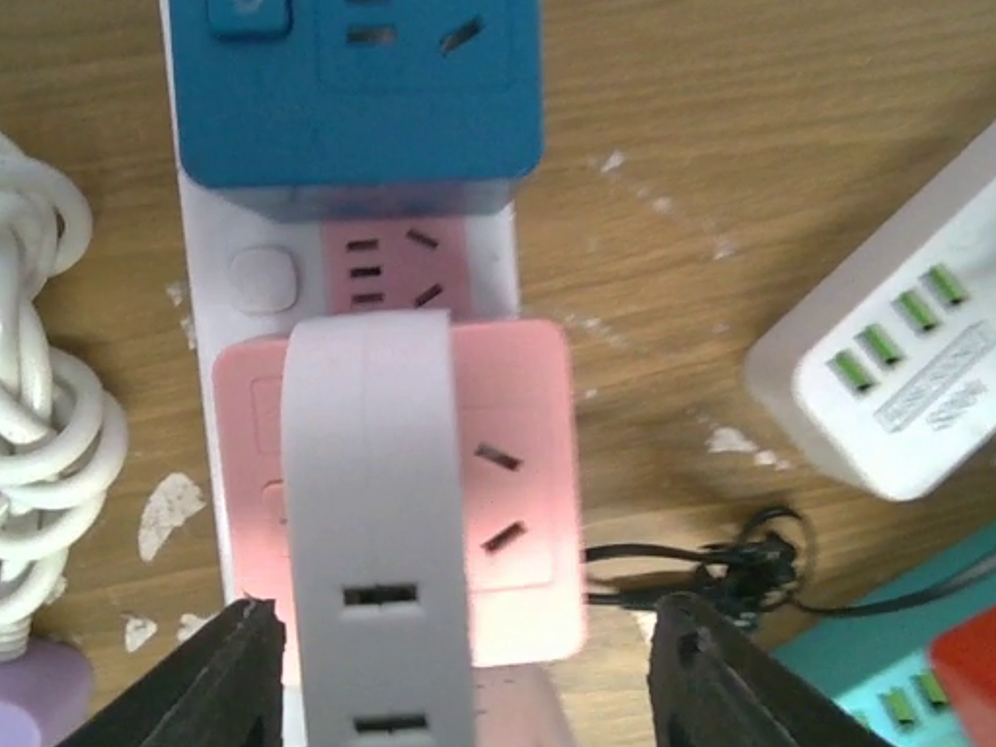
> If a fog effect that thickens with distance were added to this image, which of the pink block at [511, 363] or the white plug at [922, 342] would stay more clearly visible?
the pink block
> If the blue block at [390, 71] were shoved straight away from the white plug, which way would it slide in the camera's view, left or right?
left
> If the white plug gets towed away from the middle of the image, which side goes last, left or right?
left
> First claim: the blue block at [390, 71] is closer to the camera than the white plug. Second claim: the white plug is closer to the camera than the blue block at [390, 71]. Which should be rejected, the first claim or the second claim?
the second claim
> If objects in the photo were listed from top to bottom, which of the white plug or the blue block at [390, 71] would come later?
the white plug
